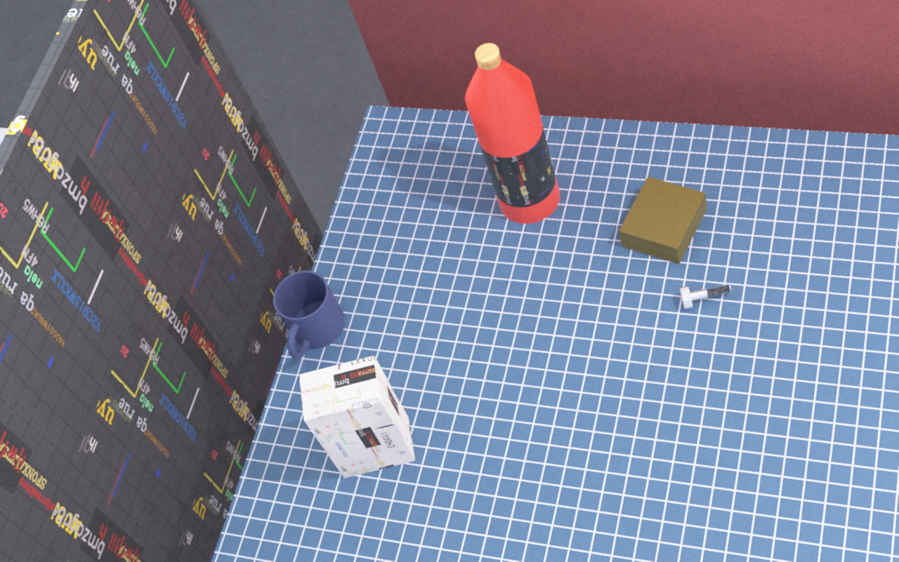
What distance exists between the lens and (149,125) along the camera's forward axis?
6.086 feet

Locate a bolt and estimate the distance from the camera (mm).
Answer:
(701, 293), 1724 mm

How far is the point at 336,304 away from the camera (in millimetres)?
1815

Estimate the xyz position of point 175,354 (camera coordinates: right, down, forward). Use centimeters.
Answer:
(-41.0, 11.0, 198.5)

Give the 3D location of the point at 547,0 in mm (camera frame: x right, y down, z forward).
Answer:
(138, -394, 1863)

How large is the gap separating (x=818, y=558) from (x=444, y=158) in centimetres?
79.3

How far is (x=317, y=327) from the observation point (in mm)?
1791

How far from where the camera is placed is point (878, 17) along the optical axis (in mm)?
1737

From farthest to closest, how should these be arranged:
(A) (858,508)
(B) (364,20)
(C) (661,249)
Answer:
(B) (364,20) > (C) (661,249) > (A) (858,508)

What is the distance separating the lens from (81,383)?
1756 mm

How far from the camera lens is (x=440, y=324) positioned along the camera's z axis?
181.1 cm

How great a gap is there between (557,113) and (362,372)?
2.200ft

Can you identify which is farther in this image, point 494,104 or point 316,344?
point 316,344

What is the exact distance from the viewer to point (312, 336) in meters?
1.80

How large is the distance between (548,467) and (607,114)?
638 millimetres

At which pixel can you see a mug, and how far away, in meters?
(303,302), 1.863 meters

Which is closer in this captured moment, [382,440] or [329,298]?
[382,440]

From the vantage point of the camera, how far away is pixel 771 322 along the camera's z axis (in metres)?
1.70

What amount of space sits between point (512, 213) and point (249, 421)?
0.66m
